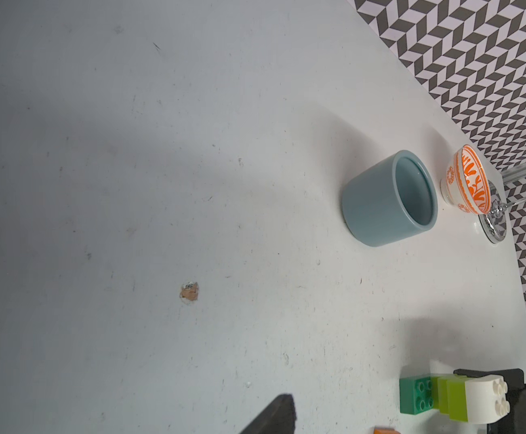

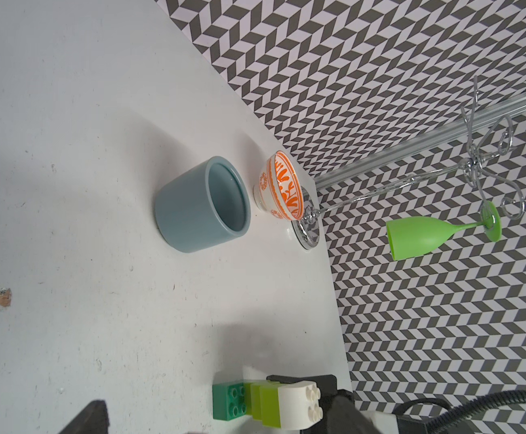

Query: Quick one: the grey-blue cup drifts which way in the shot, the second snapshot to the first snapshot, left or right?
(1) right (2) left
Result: (1)
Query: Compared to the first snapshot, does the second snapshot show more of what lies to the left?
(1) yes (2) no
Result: (2)
